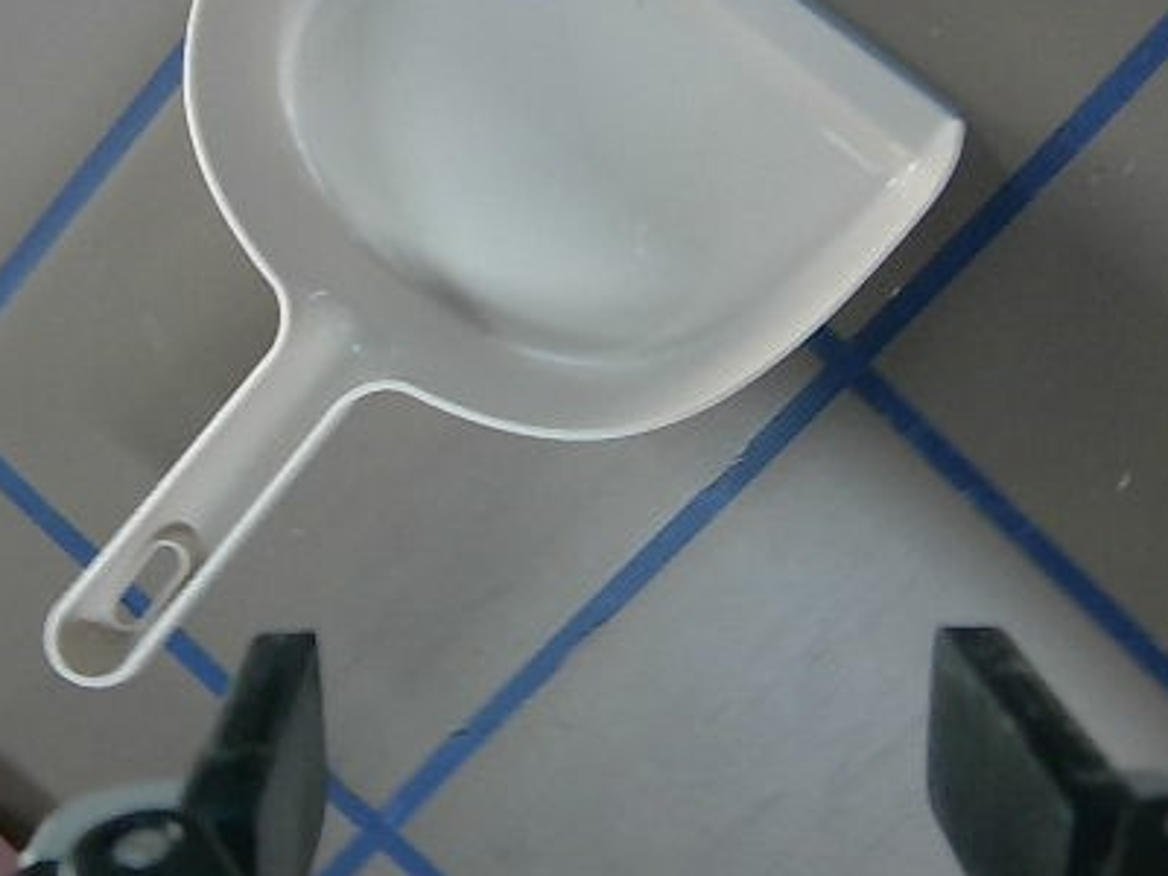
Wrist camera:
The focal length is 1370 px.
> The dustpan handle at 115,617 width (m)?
That'd be about 0.028 m.
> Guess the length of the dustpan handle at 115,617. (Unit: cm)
Roughly 14.5 cm.
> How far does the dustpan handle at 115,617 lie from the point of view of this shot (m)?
Somewhere near 0.416 m.
